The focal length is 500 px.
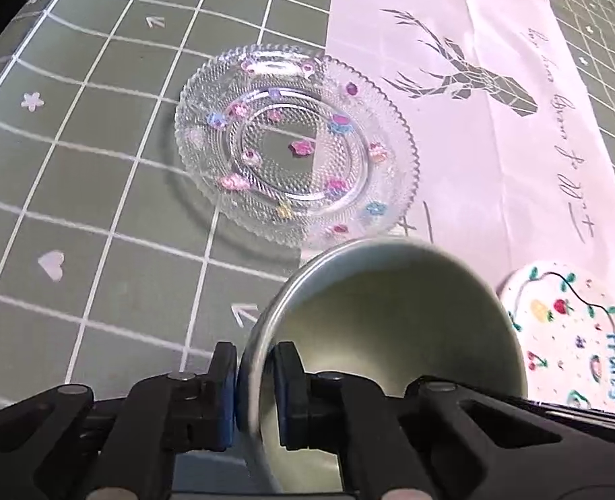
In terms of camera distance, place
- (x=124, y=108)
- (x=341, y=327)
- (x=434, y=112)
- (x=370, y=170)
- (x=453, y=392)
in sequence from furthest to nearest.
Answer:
(x=434, y=112) > (x=370, y=170) > (x=124, y=108) > (x=341, y=327) > (x=453, y=392)

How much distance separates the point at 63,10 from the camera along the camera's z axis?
0.941ft

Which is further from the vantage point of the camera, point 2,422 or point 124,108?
point 124,108

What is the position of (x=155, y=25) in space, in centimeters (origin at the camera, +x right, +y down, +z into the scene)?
(-10.1, -15.3, 30.8)

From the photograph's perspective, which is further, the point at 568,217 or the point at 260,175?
the point at 568,217

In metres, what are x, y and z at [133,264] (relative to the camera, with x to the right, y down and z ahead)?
(-0.084, 0.007, 0.234)

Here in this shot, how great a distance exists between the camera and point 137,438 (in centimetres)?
7.6

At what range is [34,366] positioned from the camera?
197 millimetres

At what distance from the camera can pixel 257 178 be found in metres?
0.279

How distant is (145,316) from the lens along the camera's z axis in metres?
0.226

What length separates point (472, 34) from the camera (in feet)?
1.403

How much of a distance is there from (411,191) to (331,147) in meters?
0.057

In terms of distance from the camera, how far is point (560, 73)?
457mm

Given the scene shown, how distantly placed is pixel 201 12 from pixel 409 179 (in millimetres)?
188

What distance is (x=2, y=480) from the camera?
0.182ft

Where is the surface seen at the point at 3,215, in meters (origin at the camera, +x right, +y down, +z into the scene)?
(-0.153, -0.017, 0.220)

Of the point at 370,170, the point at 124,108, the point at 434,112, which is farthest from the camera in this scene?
the point at 434,112

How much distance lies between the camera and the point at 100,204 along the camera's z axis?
0.792 feet

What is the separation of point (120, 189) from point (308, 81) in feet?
0.490

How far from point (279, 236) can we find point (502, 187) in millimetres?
178

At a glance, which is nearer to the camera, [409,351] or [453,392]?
[453,392]

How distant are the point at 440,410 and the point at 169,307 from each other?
0.557 feet

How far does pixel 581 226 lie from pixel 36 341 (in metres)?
0.380
